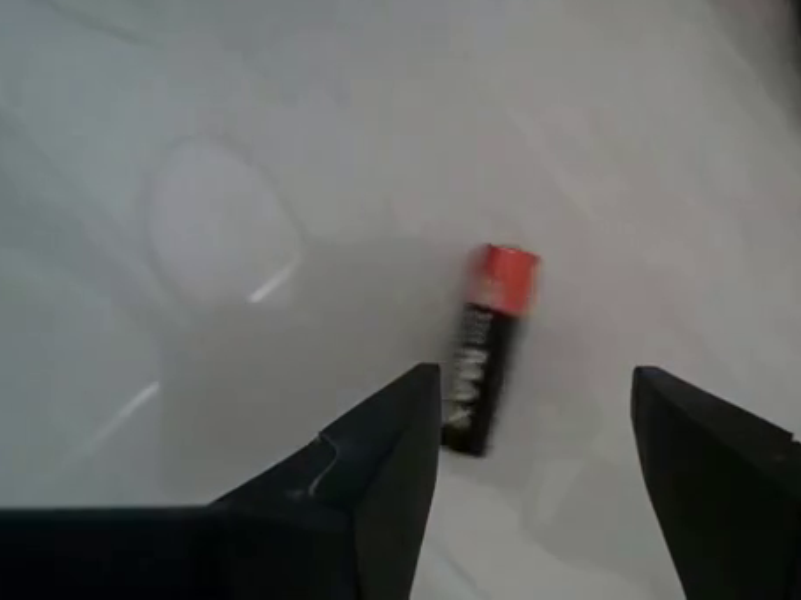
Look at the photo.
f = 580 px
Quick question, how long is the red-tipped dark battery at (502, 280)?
About 1.9 inches.
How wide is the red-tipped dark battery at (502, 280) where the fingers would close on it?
Best guess: 0.5 inches.
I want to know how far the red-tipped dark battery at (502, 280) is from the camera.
I'd say 5.4 inches.
